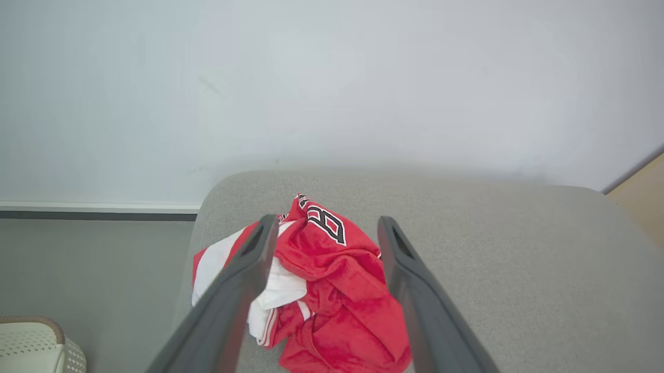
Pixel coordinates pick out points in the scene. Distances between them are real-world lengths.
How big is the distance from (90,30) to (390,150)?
57.6 cm

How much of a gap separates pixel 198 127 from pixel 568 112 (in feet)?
2.501

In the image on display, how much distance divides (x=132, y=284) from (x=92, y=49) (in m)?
0.528

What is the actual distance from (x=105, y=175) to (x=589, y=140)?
1155 millimetres

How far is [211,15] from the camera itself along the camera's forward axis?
37.2 cm

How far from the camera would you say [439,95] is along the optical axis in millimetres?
470

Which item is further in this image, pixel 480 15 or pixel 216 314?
pixel 480 15

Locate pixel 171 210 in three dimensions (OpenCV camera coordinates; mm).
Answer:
(-447, 7, 716)

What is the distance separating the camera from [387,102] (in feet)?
1.590

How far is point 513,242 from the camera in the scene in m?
0.411

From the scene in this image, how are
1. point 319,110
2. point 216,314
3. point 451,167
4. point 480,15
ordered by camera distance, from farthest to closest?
point 451,167
point 319,110
point 480,15
point 216,314

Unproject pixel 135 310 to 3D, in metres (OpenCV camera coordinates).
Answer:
(-0.463, 0.248, 0.592)

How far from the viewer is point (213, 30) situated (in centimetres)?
38.8

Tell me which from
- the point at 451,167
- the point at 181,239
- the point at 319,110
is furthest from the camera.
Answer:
the point at 181,239

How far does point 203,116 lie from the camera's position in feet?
1.650

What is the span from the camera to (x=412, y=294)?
0.073 metres

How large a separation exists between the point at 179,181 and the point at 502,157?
2.605 ft

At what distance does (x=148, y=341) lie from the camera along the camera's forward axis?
21.25 inches

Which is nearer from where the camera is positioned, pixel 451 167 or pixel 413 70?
pixel 413 70

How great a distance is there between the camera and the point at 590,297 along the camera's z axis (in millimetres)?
361

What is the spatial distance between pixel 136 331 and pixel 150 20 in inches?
24.18

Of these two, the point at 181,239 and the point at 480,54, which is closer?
the point at 480,54

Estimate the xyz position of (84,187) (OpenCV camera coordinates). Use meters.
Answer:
(-0.647, -0.054, 0.648)
